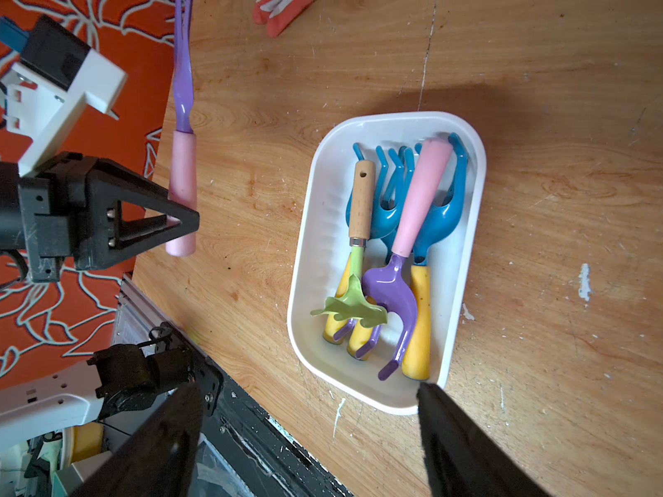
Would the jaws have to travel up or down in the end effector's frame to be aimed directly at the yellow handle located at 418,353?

Down

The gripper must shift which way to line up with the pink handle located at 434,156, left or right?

Right

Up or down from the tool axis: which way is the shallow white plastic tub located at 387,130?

Up

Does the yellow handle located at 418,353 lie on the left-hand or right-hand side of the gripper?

Right

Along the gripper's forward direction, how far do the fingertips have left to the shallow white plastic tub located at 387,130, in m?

0.228 m

